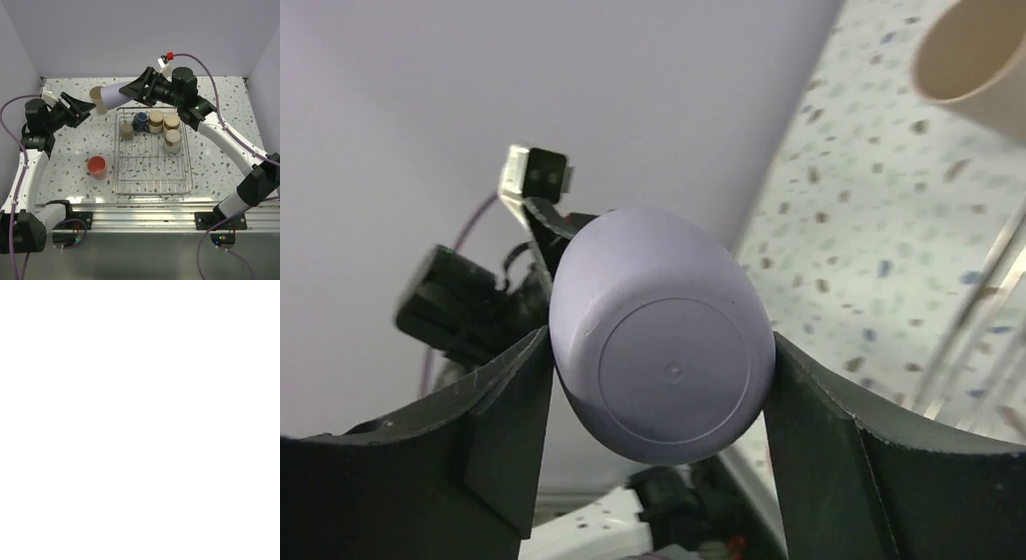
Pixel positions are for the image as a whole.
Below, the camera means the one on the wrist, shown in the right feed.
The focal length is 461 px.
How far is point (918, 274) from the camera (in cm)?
45.9
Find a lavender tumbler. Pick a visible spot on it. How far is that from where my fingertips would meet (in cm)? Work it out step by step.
Where the fingertips would meet: at (657, 342), depth ≈ 14.9 cm
Lavender tumbler: at (671, 303), depth ≈ 10.9 cm
Forward = object depth - fingertip depth = 10.9 - 14.9 = -4.0 cm
Right of the fingertips ≈ 0.3 cm
Down from the fingertips ≈ -1.4 cm
Distance = √(forward² + right² + down²) = √((-4.0)² + 0.3² + (-1.4)²) = 4.2 cm
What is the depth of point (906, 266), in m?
0.472
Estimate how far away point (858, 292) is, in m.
0.517
